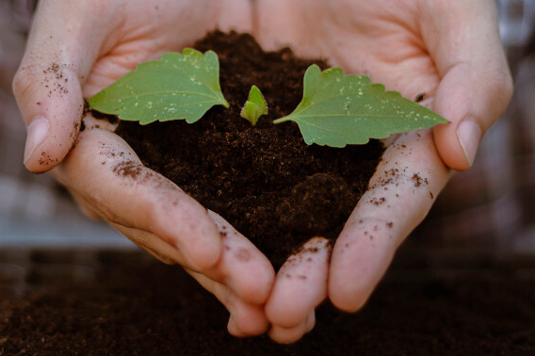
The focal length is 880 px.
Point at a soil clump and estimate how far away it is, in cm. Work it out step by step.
Position in the image: (258, 153)
Edges: (194, 46), (343, 223)
Size in the image = sqrt((343 - 194)^2 + (223 - 46)^2) = 231 px
Real size ≈ 8.1 cm
Distance = focal length * real size / size in the image = 880 * 8.1 / 231 = 30.9 cm
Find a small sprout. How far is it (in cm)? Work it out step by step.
Position in the image: (315, 113)
Edges: (97, 93), (445, 121)
Size in the image = sqrt((445 - 97)^2 + (121 - 93)^2) = 349 px
Real size ≈ 12.4 cm
Distance = focal length * real size / size in the image = 880 * 12.4 / 349 = 31.3 cm
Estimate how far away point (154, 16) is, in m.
0.353
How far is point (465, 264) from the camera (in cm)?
40.0
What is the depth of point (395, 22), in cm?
35.4
